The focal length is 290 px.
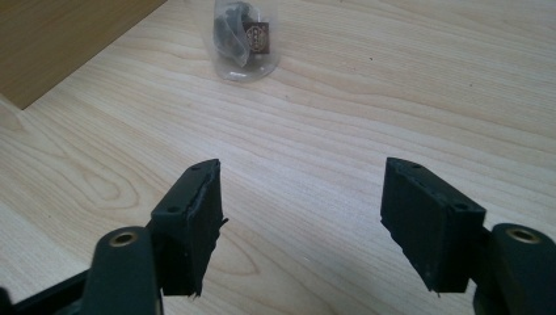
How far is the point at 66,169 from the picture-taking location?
172 mm

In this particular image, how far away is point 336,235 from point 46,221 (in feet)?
0.507

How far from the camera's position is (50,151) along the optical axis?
182 mm

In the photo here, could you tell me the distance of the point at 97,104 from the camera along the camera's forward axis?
20.3cm

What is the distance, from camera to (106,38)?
0.241 meters

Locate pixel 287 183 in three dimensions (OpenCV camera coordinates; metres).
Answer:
(0.006, 0.013, 0.153)

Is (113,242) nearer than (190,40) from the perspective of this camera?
Yes

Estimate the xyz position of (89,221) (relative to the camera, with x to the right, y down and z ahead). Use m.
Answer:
(-0.100, 0.034, 0.151)

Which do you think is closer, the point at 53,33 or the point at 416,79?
the point at 416,79

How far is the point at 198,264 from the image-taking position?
72mm

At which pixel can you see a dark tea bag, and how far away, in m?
[240,32], 0.176 m

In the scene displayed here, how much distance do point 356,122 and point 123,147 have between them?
5.69 inches

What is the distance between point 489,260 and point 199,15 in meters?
0.185

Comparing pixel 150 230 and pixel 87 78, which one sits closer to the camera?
pixel 150 230

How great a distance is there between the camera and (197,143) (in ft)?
0.571

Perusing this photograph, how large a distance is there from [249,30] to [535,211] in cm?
18.2

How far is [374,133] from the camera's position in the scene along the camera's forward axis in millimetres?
166

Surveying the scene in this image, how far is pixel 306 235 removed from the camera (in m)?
0.136
